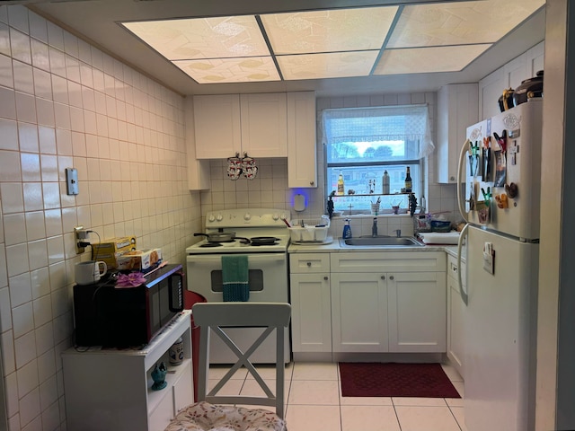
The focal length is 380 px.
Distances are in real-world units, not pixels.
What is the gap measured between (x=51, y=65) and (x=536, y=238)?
2.07 metres

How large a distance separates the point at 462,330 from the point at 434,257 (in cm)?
55

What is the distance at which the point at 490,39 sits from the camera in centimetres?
206

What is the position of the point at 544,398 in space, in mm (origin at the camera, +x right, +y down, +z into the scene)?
(692, 493, 1025)

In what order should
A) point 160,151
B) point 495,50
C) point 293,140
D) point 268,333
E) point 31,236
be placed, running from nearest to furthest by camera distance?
point 31,236
point 268,333
point 495,50
point 160,151
point 293,140

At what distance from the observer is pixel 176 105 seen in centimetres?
301

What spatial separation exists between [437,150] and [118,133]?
2.56m

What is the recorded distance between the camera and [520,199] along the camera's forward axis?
144 centimetres

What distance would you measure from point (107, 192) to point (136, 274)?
21.2 inches

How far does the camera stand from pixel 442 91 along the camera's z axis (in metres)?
3.16

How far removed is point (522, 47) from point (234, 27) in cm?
164

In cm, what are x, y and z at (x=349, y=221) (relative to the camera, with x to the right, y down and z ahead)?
(57, 5, 349)

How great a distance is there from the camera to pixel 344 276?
2.90 meters

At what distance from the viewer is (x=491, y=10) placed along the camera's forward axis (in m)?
1.71

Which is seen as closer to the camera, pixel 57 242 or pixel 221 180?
pixel 57 242

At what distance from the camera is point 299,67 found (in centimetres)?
247

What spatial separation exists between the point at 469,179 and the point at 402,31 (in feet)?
2.68

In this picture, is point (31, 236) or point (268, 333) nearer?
point (31, 236)

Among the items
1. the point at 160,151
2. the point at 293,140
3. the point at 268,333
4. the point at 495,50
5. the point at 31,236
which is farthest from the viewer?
the point at 293,140

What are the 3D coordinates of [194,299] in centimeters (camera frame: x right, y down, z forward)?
(-63, 57, 259)

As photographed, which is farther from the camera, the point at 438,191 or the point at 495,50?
the point at 438,191

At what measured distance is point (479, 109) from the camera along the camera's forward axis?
300cm

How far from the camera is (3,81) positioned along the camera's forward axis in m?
1.37
